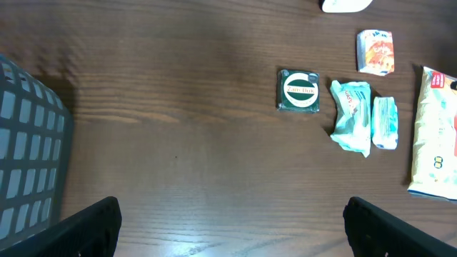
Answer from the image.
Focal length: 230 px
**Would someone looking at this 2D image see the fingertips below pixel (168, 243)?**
No

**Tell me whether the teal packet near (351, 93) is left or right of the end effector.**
Right

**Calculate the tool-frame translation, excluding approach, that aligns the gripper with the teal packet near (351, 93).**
0.194 m to the right, 0.038 m down

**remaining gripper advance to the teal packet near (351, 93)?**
0.287 m

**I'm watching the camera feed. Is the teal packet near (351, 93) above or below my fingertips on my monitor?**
Above

